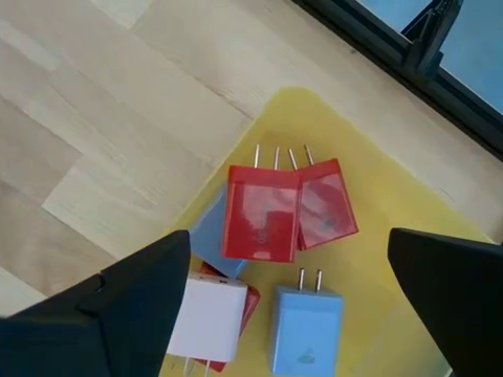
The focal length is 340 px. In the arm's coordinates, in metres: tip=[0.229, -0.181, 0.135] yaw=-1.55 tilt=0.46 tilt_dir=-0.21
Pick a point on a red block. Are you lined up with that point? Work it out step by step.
Red block: pixel (264, 189)
Going straight down, the gripper lands at: (261, 231)
Offset right in the image ≈ 0.002 m
Offset up in the image ≈ 0.025 m
Image right, in the arm's axes = (cos(yaw), sin(yaw)) = (cos(-1.55), sin(-1.55)) = (0.021, -1.000)
Image up, in the arm's axes = (-sin(yaw), cos(yaw)) = (1.000, 0.021)
Move = offset right * image right + offset up * image up = 0.002 * (0.021, -1.000) + 0.025 * (1.000, 0.021) = (0.025, -0.001) m
Goal = tip + move = (0.229, -0.181) + (0.025, -0.001) = (0.254, -0.182) m
Distance to move = sqrt(0.025^2 + (-0.001)^2) = 0.025 m
Lined up (within 0.02 m)? 0.025 >= 0.02, so no
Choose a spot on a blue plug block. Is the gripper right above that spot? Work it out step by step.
Blue plug block: pixel (205, 231)
Going straight down, the gripper lands at: (261, 231)
Offset right in the image ≈ -0.034 m
Offset up in the image ≈ -0.001 m
Image right, in the arm's axes = (cos(yaw), sin(yaw)) = (cos(-1.55), sin(-1.55)) = (0.021, -1.000)
Image up, in the arm's axes = (-sin(yaw), cos(yaw)) = (1.000, 0.021)
Move = offset right * image right + offset up * image up = -0.034 * (0.021, -1.000) + (-0.001) * (1.000, 0.021) = (-0.002, 0.034) m
Goal = tip + move = (0.229, -0.181) + (-0.002, 0.034) = (0.227, -0.147) m
Distance to move = sqrt((-0.002)^2 + 0.034^2) = 0.034 m
Lined up (within 0.02 m)? 0.034 >= 0.02, so no
